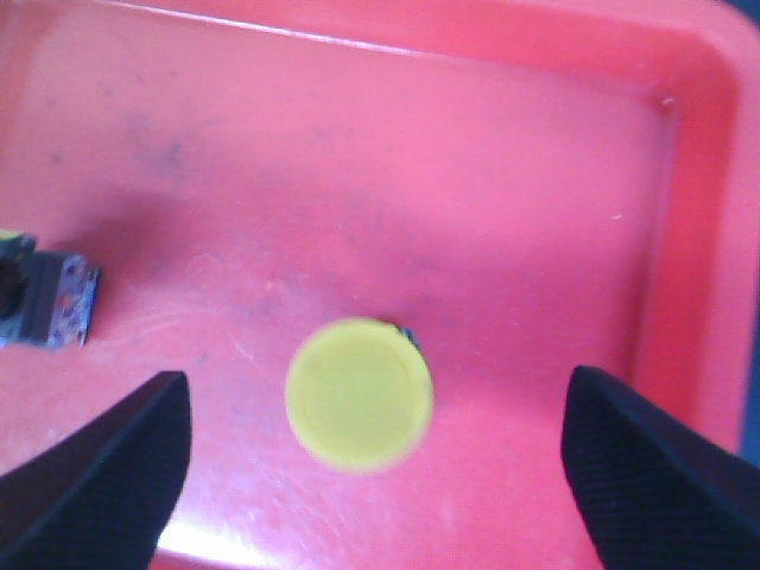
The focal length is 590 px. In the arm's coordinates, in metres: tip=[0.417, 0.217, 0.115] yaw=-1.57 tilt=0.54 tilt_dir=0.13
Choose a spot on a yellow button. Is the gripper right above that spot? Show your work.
Yellow button: pixel (360, 386)
Where the gripper would land: (385, 402)
Error right in the picture ~ -0.006 m
Error up in the picture ~ 0.004 m
Picture right, in the arm's axes = (cos(yaw), sin(yaw)) = (cos(-1.57), sin(-1.57)) = (0.001, -1.000)
Picture up, in the arm's axes = (-sin(yaw), cos(yaw)) = (1.000, 0.001)
Move = error right * picture right + error up * picture up = -0.006 * (0.001, -1.000) + 0.004 * (1.000, 0.001) = (0.004, 0.006) m
Goal = tip + move = (0.417, 0.217) + (0.004, 0.006) = (0.421, 0.223) m
Length of the move = sqrt(0.004**2 + 0.006**2) = 0.007 m
Lined up (within 0.02 m)? 0.007 < 0.02, so yes
